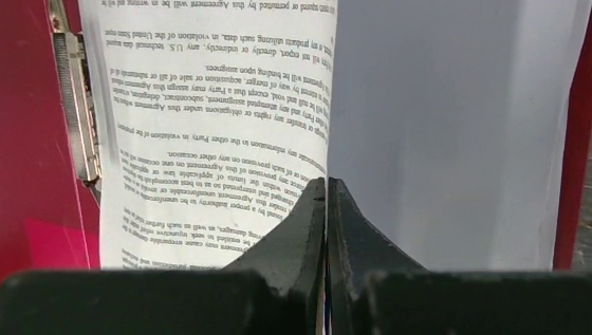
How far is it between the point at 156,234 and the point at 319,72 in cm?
11.6

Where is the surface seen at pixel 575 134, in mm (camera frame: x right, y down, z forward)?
(84, -10, 130)

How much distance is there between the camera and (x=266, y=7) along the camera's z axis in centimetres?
17.0

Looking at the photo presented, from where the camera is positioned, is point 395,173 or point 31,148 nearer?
point 395,173

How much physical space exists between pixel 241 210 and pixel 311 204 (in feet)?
0.30

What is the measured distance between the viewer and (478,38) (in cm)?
13.5

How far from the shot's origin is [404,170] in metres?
0.16

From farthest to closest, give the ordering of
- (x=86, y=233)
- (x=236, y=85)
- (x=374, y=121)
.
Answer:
(x=86, y=233), (x=236, y=85), (x=374, y=121)

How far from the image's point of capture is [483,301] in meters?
0.03

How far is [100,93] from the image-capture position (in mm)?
223

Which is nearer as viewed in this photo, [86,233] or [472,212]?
[472,212]

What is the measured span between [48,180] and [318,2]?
0.694ft

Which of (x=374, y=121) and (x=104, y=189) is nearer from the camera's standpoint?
(x=374, y=121)

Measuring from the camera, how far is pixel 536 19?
124 millimetres

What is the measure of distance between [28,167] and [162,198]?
12.9cm

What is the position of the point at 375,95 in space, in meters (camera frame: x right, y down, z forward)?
(0.029, -0.026, 0.159)

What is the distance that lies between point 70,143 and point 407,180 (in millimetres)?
172

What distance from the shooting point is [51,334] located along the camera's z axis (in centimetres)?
3.3

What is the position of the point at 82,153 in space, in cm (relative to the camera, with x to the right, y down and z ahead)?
(-10.5, -0.7, 23.4)

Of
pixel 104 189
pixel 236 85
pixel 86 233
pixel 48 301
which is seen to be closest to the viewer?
pixel 48 301

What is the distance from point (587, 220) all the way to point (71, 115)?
0.22 meters

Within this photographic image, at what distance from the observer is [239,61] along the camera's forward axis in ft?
0.60

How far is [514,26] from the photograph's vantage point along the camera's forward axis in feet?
0.42
